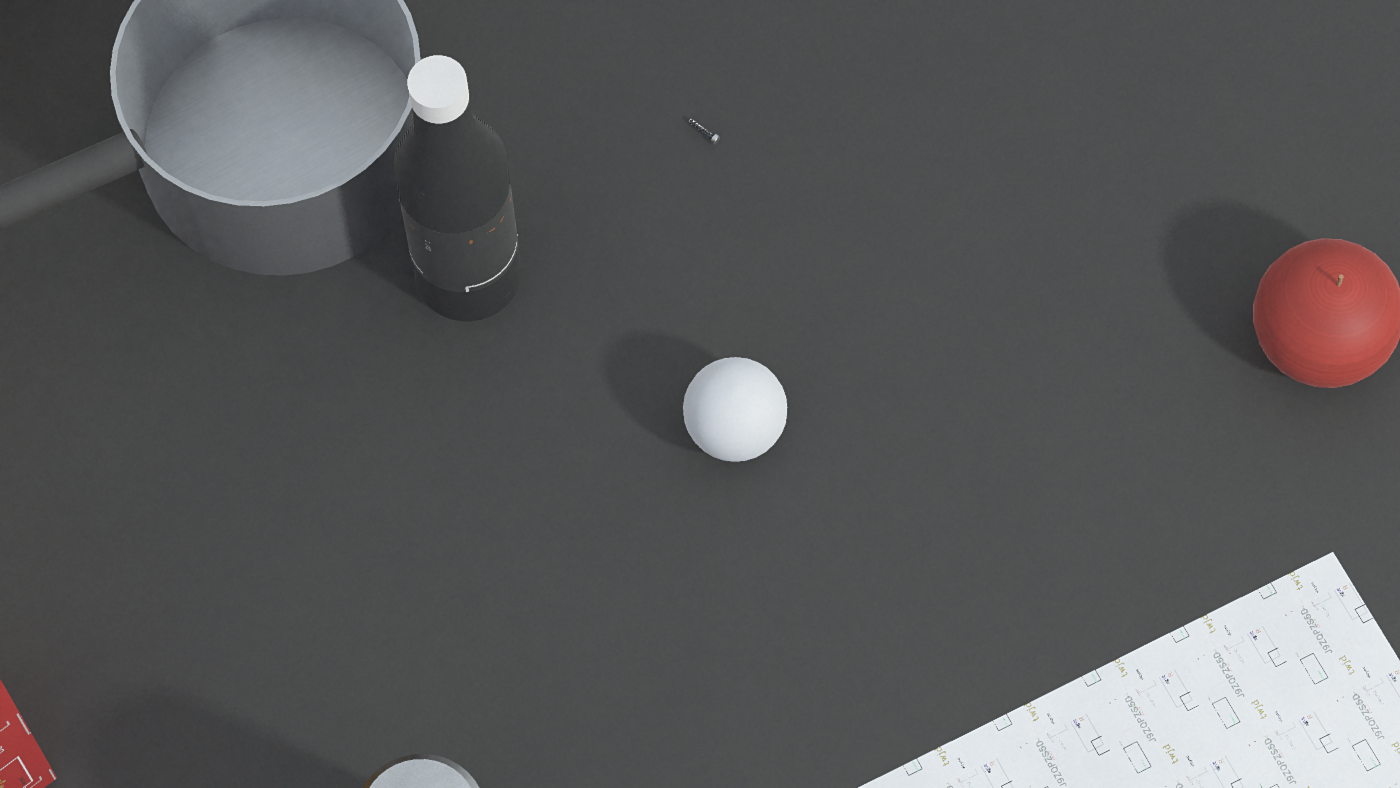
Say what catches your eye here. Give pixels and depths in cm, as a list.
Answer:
- bottle (456,198): 196.1 cm
- pot (252,128): 214.0 cm

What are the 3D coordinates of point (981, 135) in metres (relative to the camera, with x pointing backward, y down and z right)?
(-2.138, -0.147, 0.160)

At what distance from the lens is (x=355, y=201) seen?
2053mm

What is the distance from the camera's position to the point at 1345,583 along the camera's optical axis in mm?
2030

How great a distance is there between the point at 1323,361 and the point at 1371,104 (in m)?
0.197

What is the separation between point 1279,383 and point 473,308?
17.65 inches

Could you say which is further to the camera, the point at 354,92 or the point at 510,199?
the point at 354,92

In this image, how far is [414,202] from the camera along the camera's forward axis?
1971 millimetres

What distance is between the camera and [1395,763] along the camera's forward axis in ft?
6.531

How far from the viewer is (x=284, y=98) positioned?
214.8 cm

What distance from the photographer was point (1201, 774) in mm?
1990

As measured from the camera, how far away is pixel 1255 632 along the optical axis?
2020mm

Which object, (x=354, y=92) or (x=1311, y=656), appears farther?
(x=354, y=92)

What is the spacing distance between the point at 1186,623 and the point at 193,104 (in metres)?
0.635

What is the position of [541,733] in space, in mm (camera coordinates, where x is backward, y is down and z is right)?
(-2003, 181, -85)

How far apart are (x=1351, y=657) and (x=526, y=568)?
1.467ft

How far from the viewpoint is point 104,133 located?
84.44 inches
